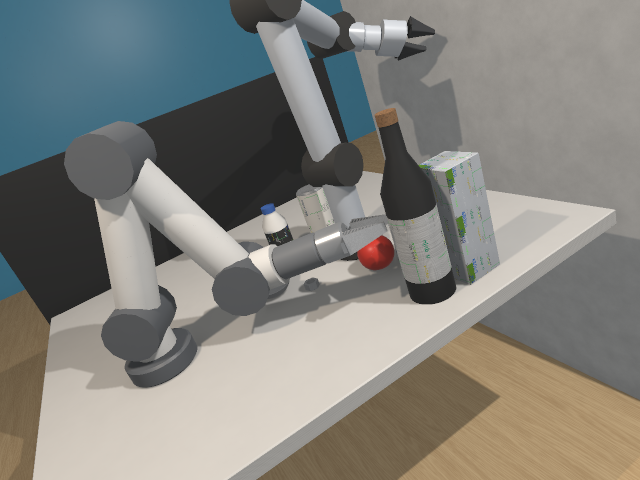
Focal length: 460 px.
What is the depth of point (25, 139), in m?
3.47
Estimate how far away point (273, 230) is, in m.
1.00
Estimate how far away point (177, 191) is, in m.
0.69
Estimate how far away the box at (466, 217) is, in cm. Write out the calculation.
Actual span ≈ 20.5 cm
Edges: (446, 151), (484, 274)
Span in pixels = √((484 - 446)² + (274 - 151)²) = 129 px
Depth = focal length × actual span / span in pixels = 460 × 20.5 / 129 = 73.1 cm
